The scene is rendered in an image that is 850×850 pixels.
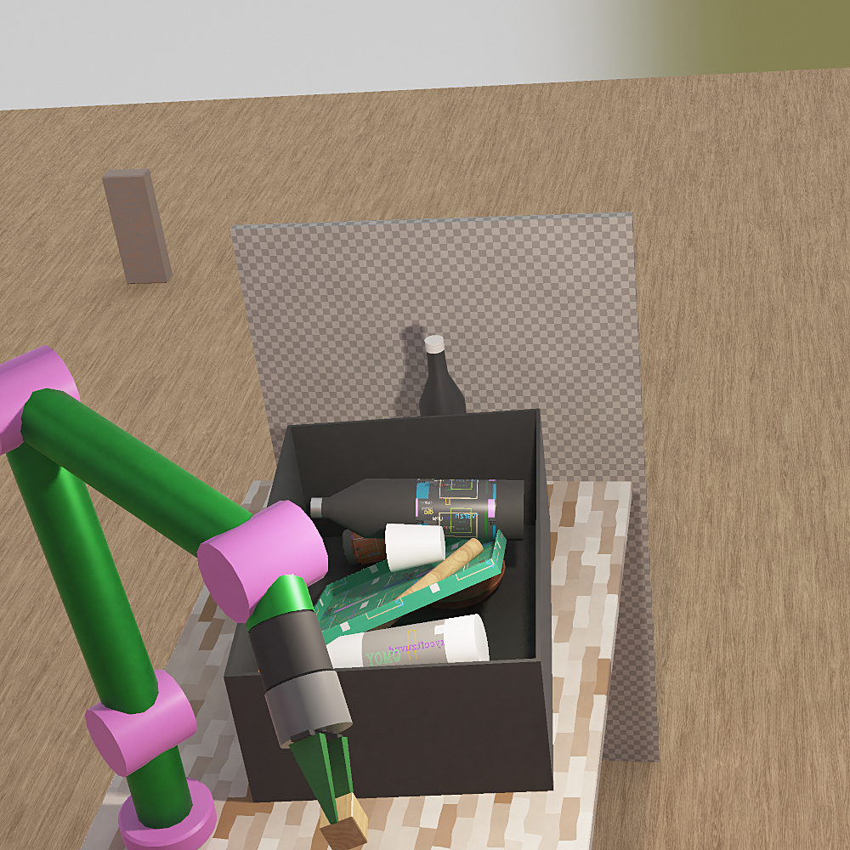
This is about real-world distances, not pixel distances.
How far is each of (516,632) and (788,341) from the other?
246.8cm

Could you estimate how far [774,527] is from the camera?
3807 millimetres

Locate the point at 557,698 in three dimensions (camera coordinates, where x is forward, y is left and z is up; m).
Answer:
(2.206, -0.185, -0.383)

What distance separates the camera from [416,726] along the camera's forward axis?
201.1 centimetres

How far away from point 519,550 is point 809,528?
149.7 centimetres

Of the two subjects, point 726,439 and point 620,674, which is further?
point 726,439

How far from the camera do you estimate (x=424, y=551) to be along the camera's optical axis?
2.207 metres

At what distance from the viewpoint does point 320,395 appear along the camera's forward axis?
9.344 ft

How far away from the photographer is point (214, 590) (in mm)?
1684

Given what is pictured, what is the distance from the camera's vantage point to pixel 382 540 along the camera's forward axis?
8.099ft

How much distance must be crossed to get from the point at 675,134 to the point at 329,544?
3803 millimetres

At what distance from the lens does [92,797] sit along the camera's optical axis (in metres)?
3.284

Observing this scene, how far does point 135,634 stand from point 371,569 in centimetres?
58.2

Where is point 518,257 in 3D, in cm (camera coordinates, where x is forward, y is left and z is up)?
(263.0, -15.5, 28.0)

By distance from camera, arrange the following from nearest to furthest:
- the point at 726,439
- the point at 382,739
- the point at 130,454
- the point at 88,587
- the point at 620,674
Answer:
the point at 130,454, the point at 88,587, the point at 382,739, the point at 620,674, the point at 726,439

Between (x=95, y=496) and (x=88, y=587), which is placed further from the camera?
(x=95, y=496)

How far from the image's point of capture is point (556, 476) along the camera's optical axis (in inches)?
112.32
